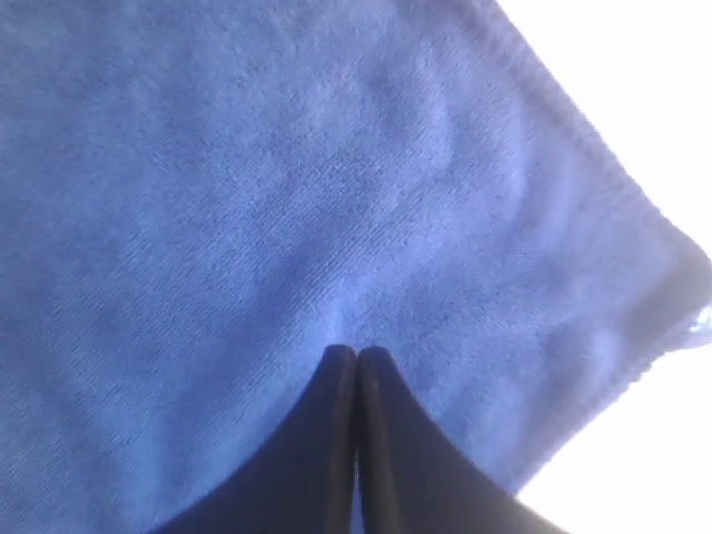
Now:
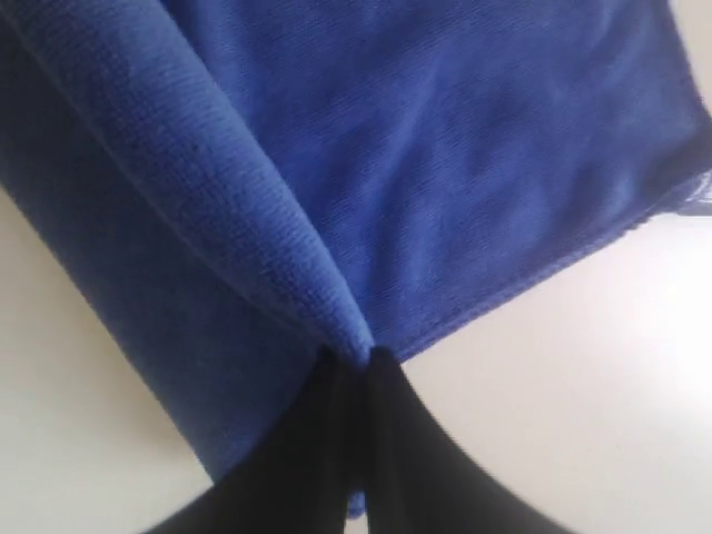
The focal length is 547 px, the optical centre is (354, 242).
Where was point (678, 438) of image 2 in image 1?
out of view
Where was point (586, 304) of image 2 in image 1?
out of view
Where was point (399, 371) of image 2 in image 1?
on the gripper
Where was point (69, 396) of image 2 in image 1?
out of view
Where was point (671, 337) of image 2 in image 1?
out of view
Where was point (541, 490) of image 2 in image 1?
out of view
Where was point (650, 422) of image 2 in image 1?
out of view
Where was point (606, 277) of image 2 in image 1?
out of view
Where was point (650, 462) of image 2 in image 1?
out of view
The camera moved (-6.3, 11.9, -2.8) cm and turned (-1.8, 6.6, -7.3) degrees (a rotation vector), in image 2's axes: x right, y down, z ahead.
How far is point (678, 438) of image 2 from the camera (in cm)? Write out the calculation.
Match in image 1: out of view, so can't triangulate
Estimated depth ≈ 23.5 cm
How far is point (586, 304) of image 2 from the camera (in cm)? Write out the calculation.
Match in image 1: out of view, so can't triangulate
Estimated depth ≈ 21.5 cm
